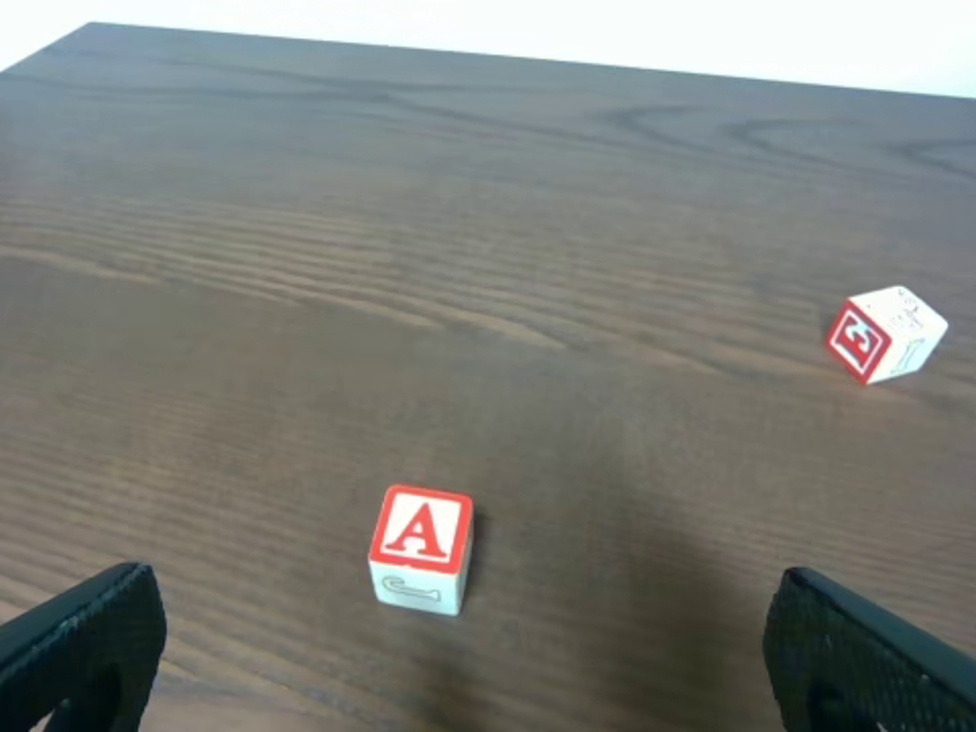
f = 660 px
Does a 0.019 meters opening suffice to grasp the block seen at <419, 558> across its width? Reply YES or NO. NO.
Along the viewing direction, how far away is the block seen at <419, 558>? About 0.212 meters.
